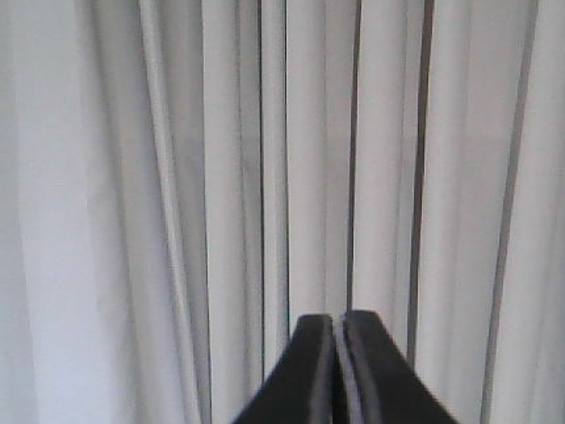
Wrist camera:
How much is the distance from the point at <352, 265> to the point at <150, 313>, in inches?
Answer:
Looks like 13.5 in.
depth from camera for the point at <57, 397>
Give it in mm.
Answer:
That's 1057 mm.
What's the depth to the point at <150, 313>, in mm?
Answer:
Around 1098 mm.
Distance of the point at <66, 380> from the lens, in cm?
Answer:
105.0 cm.
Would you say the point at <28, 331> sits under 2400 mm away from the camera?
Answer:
yes
